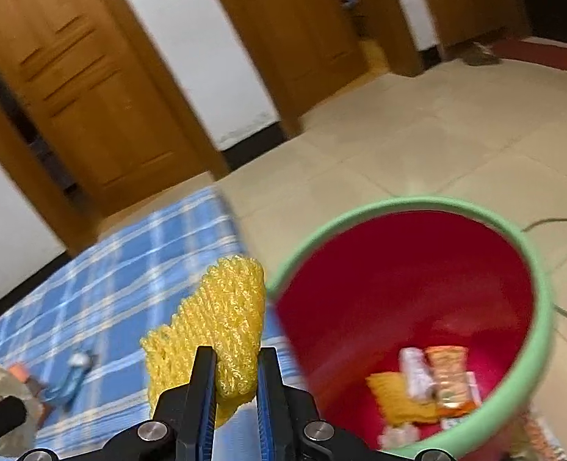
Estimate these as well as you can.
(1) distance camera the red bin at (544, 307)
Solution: 0.19 m
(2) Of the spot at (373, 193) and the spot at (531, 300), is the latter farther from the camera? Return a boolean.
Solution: false
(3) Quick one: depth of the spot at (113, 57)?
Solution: 1.69 m
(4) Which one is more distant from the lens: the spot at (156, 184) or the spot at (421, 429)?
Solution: the spot at (156, 184)
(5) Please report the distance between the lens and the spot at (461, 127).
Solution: 1.44 m
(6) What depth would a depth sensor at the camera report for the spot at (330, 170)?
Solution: 1.58 m
